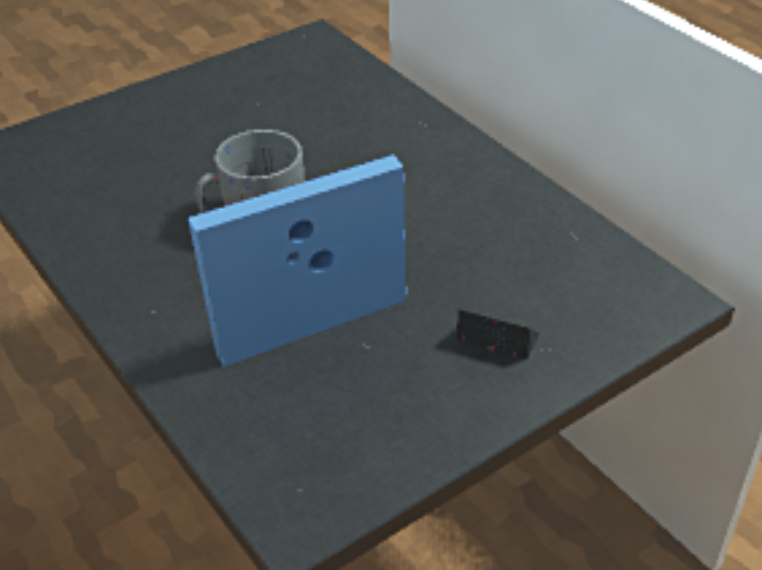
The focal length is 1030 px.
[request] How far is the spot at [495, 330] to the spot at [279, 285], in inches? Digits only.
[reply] 9
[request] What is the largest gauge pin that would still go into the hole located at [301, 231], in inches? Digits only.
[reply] 1
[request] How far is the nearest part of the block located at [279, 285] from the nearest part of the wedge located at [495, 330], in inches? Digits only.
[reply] 3
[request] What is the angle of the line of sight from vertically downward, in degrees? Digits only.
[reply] 49
